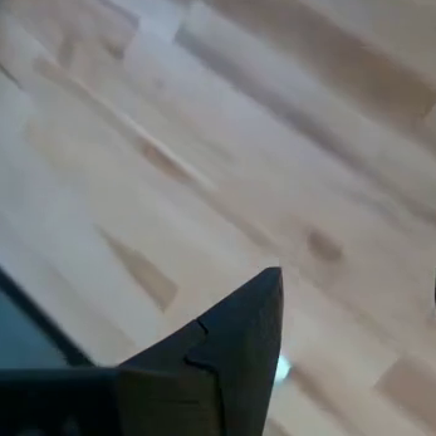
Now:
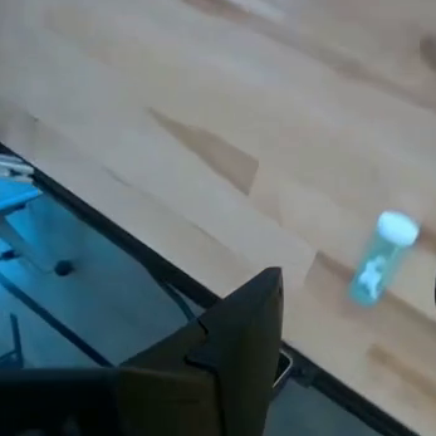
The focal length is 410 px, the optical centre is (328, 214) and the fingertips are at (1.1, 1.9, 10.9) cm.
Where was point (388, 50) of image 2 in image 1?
[287, 234]
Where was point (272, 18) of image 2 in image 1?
[208, 187]
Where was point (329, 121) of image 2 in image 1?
[239, 272]
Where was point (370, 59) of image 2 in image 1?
[274, 237]
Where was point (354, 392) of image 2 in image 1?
out of view
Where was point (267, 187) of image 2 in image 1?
[181, 310]
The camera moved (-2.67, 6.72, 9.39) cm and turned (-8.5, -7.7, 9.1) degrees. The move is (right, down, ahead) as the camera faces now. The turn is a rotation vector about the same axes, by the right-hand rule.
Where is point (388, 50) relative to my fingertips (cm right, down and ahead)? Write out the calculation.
In image 1: (287, 234)
Lens distortion: small
With the camera's turn undone = (287, 234) rotated by (8.5, 7.7, -9.1) degrees = (341, 175)
Parallax in y = 175 - 50 = 125 px
Pixels from centre = 175 - 214 = -39 px
Depth = (focal length × move down - pixels from centre × move ahead) / parallax = (410 × 6.72 - (-39) × 9.39) / 125 = (2755.2 - (-366.21)) / 125 = 3121.41 / 125 = 25.0 cm
Right of the camera = (x - centre x) × depth / focal length = (388 - 328) × 25.0 / 410 = 3.7 cm
Down from the camera = (y - centre y) × depth / focal length = (50 - 214) × 25.0 / 410 = -10.0 cm
From the fingertips = (right, down, depth) - fingertips = (3.7, -10.0, 25.0) - (1.1, 1.9, 10.9) = (2.6, -11.9, 14.1) cm
If I closed now, would that point be between the fingertips? no
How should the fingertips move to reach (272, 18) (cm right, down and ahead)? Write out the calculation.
In image 1: (208, 187)
Lens distortion: small
With the camera's turn undone = (208, 187) rotated by (8.5, 7.7, -9.1) degrees = (257, 142)
Parallax in y = 142 - 18 = 124 px
Pixels from centre = 142 - 214 = -72 px
Depth = (focal length × move down - pixels from centre × move ahead) / parallax = (410 × 6.72 - (-72) × 9.39) / 124 = (2755.2 - (-676.08)) / 124 = 3431.28 / 124 = 27.7 cm
Right of the camera ≈ -3.8 cm
Down from the camera ≈ -13.4 cm
From the fingertips = (right, down, depth) - fingertips = (-3.8, -13.4, 27.7) - (1.1, 1.9, 10.9) = (-4.9, -15.3, 16.8) cm
If I closed now, would that point be between the fingertips? no
